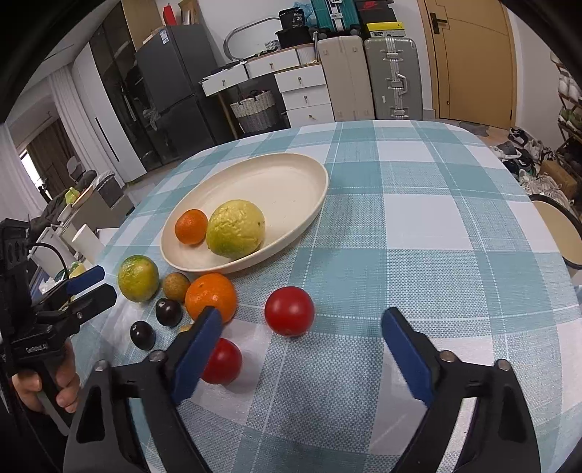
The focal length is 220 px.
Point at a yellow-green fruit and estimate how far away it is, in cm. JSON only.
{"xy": [235, 232], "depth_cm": 16.4}
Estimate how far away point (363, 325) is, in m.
0.132
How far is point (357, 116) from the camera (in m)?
1.360
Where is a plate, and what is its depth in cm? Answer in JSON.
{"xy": [286, 184], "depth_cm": 25.8}
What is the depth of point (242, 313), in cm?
16.0
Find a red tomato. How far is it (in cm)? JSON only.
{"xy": [290, 311], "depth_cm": 12.4}
